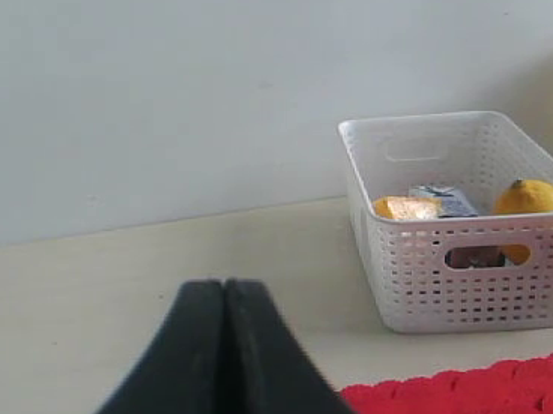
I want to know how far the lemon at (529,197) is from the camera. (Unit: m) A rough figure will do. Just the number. 0.46
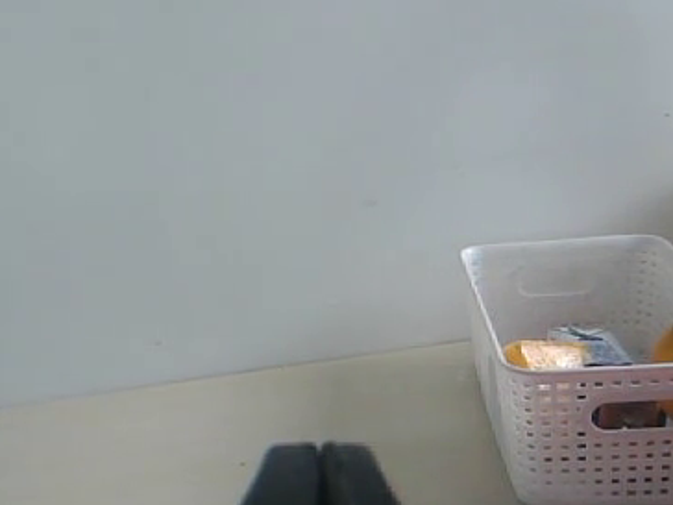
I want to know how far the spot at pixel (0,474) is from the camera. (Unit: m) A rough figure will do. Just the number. 0.54
